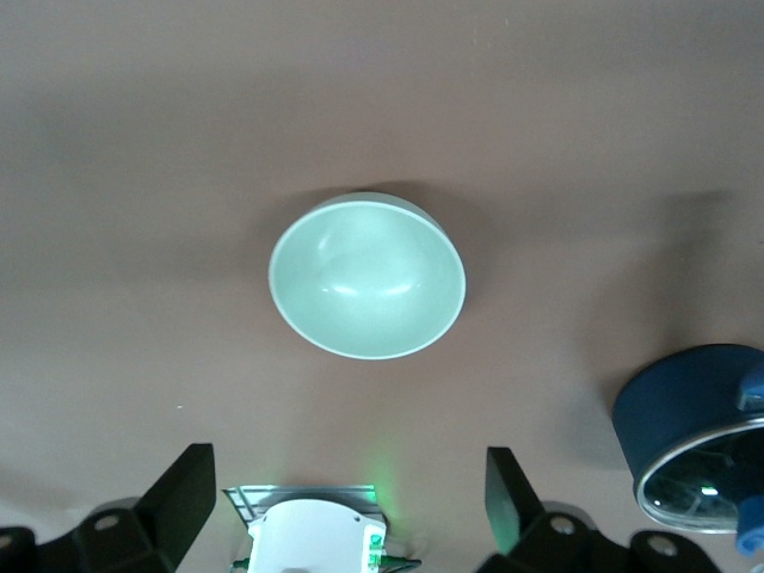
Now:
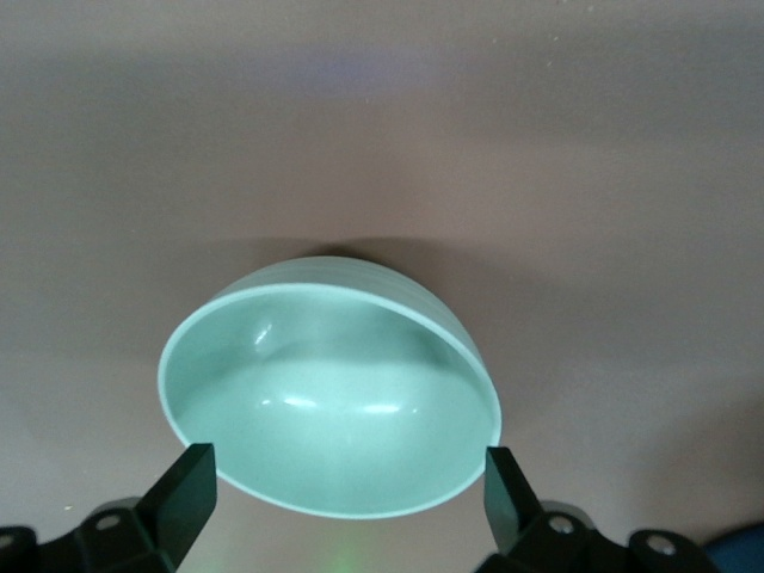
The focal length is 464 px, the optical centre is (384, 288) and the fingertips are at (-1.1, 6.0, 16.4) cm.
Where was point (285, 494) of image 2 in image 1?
[342, 347]
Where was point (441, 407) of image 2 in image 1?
[433, 285]
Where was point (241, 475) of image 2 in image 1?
[316, 337]
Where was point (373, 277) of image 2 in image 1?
[388, 198]
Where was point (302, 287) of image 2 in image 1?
[347, 205]
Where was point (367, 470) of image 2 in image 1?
[390, 329]
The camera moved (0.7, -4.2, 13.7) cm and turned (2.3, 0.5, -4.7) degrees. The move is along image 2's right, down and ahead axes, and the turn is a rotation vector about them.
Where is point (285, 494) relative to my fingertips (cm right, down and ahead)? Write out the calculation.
Same point in image 1: (342, 347)
Lens distortion: small
Corrected for the turn = (342, 347) rotated by (-2.3, -0.5, 4.7) degrees = (332, 362)
Shift in y = 362 - 494 = -132 px
Pixels from centre = 362 - 288 = 74 px
Depth = (focal length * move down - pixels from centre * move ahead) / shift = (464 * (-4.2) - 74 * 13.7) / (-132) = (-1948.8 - 1013.8) / (-132) = -2962.6 / (-132) = 22.4 cm
Right of the camera ~ -4.8 cm
Down from the camera ~ 10.1 cm
From the fingertips = (right, down, depth) - fingertips = (-4.8, 10.1, 22.4) - (-1.1, 6.0, 16.4) = (-3.7, 4.1, 6.0) cm
Between the fingers? no
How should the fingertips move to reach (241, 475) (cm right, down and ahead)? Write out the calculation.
Same point in image 1: (316, 337)
Lens distortion: small
Corrected for the turn = (316, 337) rotated by (-2.3, -0.5, 4.7) degrees = (307, 350)
Shift in y = 350 - 475 = -125 px
Pixels from centre = 350 - 288 = 62 px
Depth = (focal length * move down - pixels from centre * move ahead) / shift = (464 * (-4.2) - 62 * 13.7) / (-125) = (-1948.8 - 849.4) / (-125) = -2798.2 / (-125) = 22.4 cm
Right of the camera = (x - centre x) * depth / focal length = (241 - 384) * 22.4 / 464 = -6.9 cm
Down from the camera = (y - centre y) * depth / focal length = (475 - 288) * 22.4 / 464 = 9.0 cm
From the fingertips = (right, down, depth) - fingertips = (-6.9, 9.0, 22.4) - (-1.1, 6.0, 16.4) = (-5.8, 3.0, 6.0) cm
Between the fingers? no
